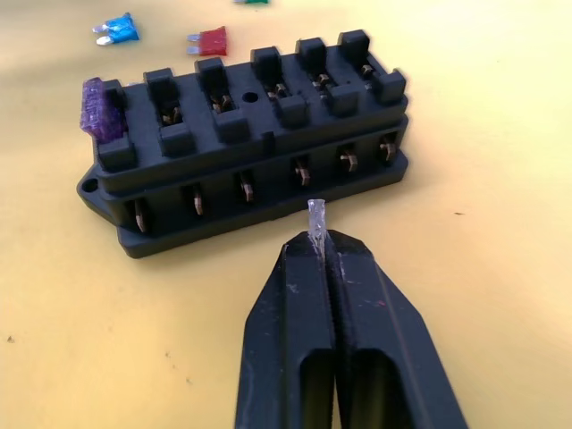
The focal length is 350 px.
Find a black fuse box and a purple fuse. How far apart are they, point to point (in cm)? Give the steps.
Black fuse box: pixel (225, 149), depth ≈ 9.9 cm
Purple fuse: pixel (102, 118), depth ≈ 9.5 cm
Difference across the image ≈ 3.5 cm
Depth difference = 9.9 - 9.5 = 0.4 cm
Total distance = sqrt(difference across the image^2 + depth difference^2) = sqrt(3.5^2 + 0.4^2) = 3.5 cm
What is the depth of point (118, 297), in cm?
10.2
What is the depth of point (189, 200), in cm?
10.7
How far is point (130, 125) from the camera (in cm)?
10.3
